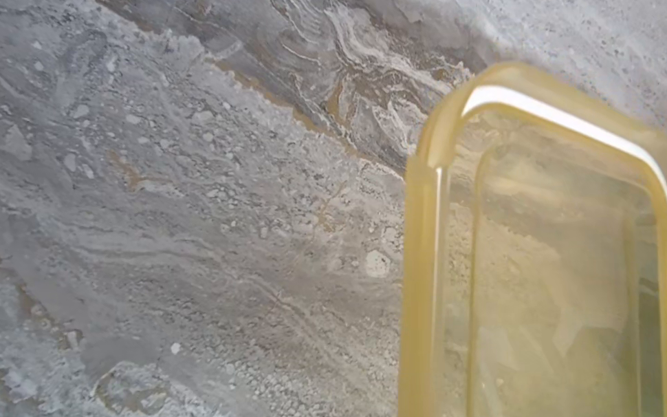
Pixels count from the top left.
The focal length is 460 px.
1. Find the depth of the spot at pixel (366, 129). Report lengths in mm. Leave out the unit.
194
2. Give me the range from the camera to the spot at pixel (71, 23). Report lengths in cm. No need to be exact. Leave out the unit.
19
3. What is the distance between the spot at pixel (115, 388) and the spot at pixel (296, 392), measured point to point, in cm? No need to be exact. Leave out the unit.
6
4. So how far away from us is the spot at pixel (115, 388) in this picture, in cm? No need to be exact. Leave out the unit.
17
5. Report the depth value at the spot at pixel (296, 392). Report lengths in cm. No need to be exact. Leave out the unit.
17
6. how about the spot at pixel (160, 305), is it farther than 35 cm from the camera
Nope.
